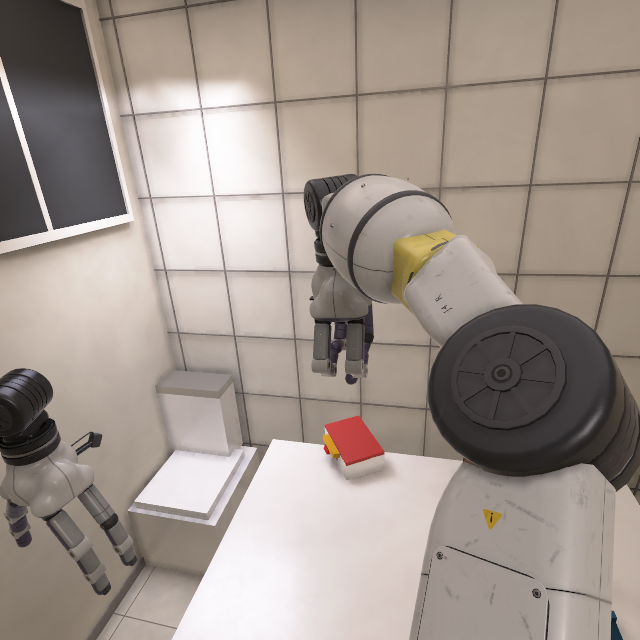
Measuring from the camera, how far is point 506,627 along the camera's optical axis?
20.5 cm

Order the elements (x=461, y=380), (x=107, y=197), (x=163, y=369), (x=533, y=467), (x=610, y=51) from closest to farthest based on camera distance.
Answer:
(x=533, y=467) < (x=461, y=380) < (x=610, y=51) < (x=107, y=197) < (x=163, y=369)

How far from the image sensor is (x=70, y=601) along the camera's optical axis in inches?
57.28

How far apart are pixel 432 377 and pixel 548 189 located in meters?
1.370

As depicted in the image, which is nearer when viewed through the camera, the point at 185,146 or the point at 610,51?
the point at 610,51

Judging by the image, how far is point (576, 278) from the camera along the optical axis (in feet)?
4.772

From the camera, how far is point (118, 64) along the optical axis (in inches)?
60.09

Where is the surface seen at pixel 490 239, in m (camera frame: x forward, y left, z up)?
(1.469, -0.633, 0.299)

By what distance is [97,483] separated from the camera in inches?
61.40

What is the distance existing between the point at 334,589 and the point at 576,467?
89.1 centimetres

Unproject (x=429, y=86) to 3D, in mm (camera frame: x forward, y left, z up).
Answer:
(1327, -367, 783)

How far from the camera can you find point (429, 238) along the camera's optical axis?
41.7 centimetres

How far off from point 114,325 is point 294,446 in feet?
2.917

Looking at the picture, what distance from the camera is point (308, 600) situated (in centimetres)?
90.1

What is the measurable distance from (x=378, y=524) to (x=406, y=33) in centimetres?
150.5

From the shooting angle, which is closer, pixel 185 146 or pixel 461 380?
pixel 461 380

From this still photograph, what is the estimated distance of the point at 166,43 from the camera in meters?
1.459

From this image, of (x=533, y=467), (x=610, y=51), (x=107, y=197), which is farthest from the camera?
(x=107, y=197)

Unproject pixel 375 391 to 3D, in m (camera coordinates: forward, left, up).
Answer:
(1.834, -0.257, -0.331)

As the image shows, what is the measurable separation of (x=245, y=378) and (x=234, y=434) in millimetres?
295

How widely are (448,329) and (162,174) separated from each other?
165.3 cm

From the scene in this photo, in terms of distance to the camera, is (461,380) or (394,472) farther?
(394,472)

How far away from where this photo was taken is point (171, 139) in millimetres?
1593
